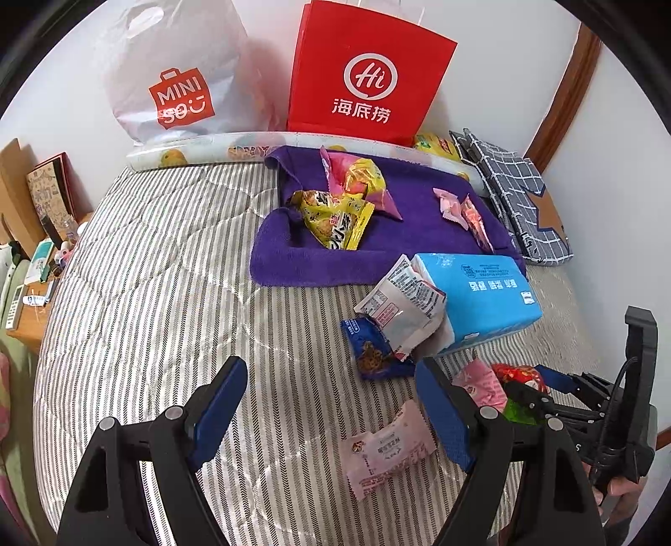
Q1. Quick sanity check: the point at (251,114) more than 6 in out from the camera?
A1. Yes.

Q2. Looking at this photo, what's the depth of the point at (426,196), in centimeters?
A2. 37.0 cm.

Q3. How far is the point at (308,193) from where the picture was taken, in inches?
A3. 8.7 in.

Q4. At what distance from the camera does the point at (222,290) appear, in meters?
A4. 0.223 m.

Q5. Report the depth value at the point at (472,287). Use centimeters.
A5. 20.4 cm.

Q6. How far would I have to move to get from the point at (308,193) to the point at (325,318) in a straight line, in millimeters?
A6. 114 mm.

